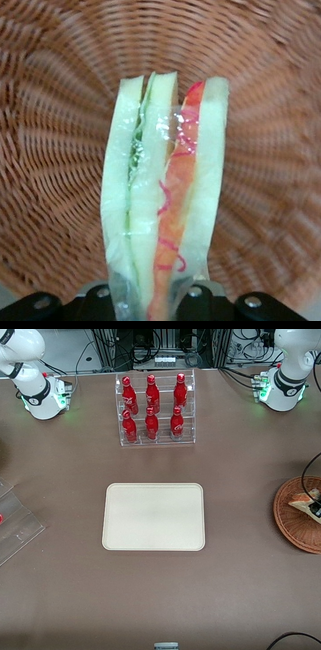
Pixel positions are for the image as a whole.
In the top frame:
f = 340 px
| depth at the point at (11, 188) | 27 centimetres |
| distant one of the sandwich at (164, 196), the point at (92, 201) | the point at (92, 201) |
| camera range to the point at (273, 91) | 23 centimetres |
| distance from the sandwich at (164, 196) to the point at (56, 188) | 16 centimetres |
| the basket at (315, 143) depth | 23 centimetres |
